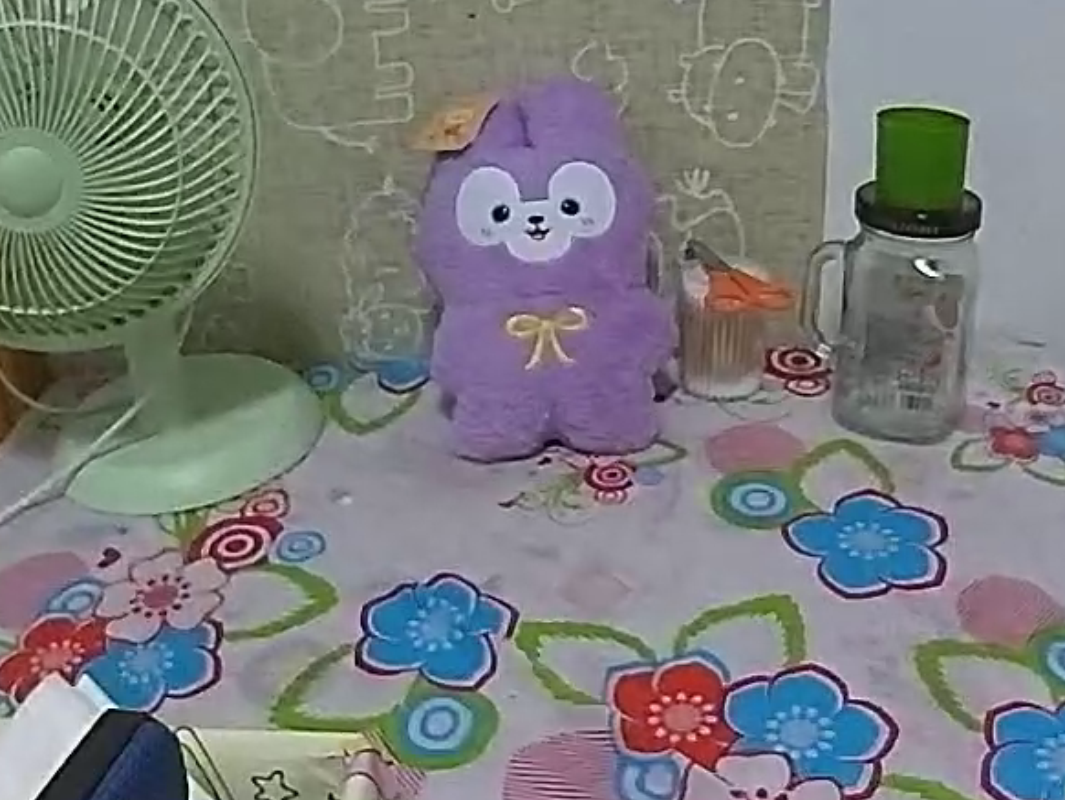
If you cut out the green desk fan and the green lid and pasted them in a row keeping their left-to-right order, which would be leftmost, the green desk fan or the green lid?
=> the green desk fan
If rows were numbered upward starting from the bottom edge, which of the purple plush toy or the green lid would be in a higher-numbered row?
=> the green lid
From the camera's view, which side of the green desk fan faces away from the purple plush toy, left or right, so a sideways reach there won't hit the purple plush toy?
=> left
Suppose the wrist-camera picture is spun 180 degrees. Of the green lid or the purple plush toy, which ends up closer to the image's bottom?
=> the green lid
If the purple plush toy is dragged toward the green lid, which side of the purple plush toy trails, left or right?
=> left
